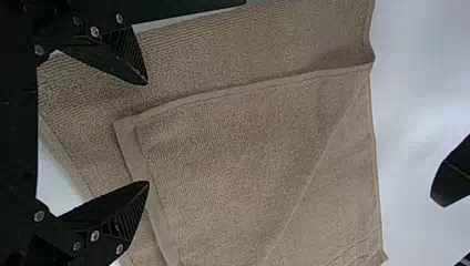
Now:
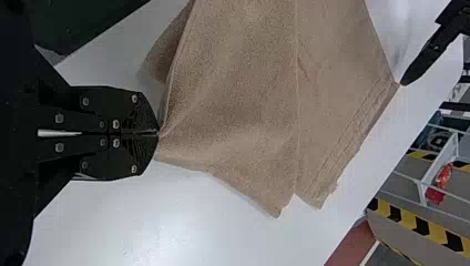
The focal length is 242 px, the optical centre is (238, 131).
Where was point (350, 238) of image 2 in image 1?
out of view
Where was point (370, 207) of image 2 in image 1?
out of view
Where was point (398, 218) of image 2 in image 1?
out of view
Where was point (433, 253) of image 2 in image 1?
out of view
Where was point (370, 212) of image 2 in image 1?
out of view
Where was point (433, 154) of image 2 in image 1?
out of view
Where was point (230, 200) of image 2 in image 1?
out of view
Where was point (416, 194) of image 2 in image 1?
out of view
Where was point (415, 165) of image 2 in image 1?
out of view
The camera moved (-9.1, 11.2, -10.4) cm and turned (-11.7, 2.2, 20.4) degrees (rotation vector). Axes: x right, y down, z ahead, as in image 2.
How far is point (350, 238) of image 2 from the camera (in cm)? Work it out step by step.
Match in image 1: out of view, so can't triangulate
Depth ≈ 232.3 cm
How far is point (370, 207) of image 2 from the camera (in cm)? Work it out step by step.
Match in image 1: out of view, so can't triangulate
Depth ≈ 211.8 cm
